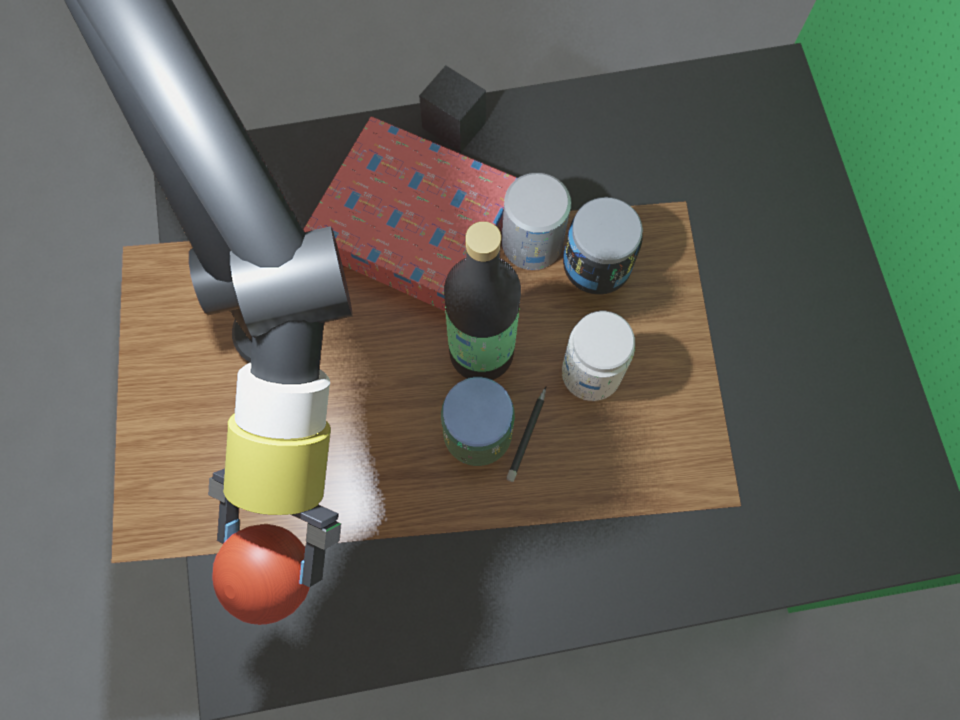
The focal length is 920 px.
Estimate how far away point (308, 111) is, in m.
1.979
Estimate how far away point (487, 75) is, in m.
2.009
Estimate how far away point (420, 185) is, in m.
1.091
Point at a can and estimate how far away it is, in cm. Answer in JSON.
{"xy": [535, 220], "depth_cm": 101.3}
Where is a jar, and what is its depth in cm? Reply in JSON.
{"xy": [598, 355], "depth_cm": 95.6}
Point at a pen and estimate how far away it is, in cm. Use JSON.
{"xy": [526, 437], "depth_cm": 103.9}
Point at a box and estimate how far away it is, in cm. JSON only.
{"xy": [453, 108], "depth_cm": 110.3}
